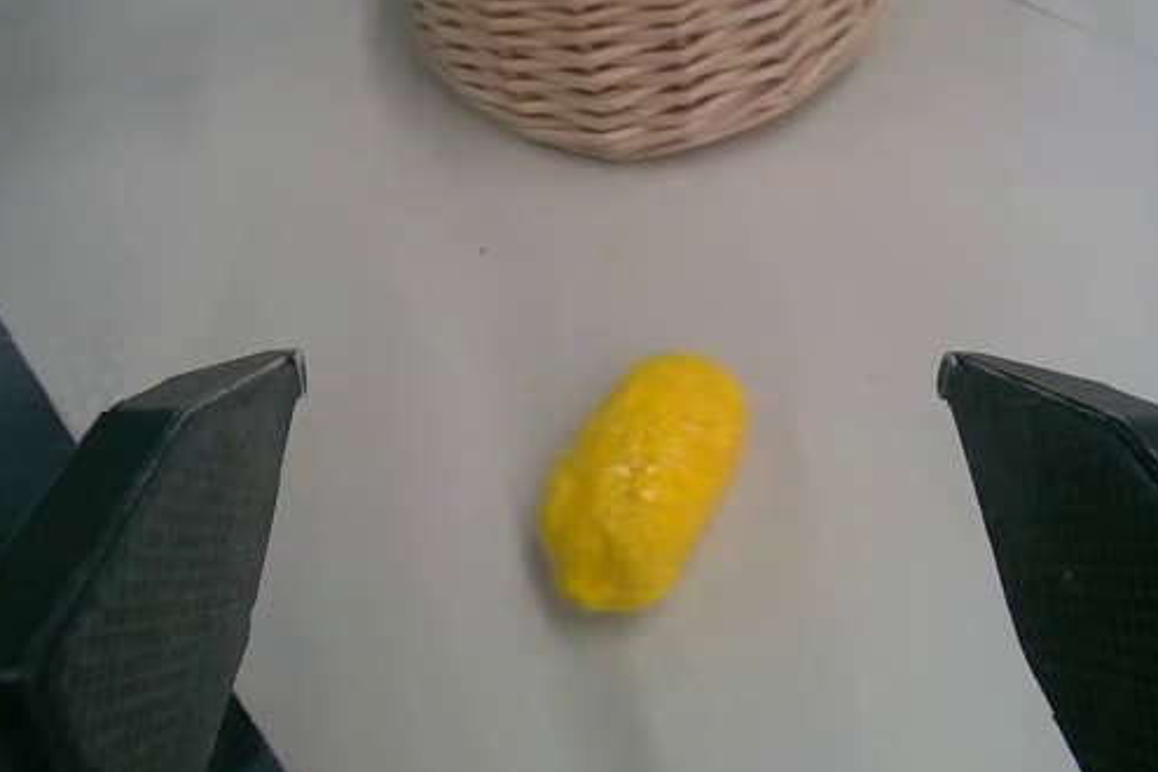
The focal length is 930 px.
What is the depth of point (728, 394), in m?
0.255
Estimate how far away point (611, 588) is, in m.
0.229
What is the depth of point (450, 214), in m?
0.355
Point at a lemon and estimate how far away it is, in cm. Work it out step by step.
Position in the image: (644, 478)
Edges: (571, 601), (707, 359)
Span in the image = √((707 - 571)² + (601 - 359)²) = 278 px
True span ≈ 7.5 cm
Depth = focal length · true span / span in the image = 930 · 7.5 / 278 = 25.1 cm
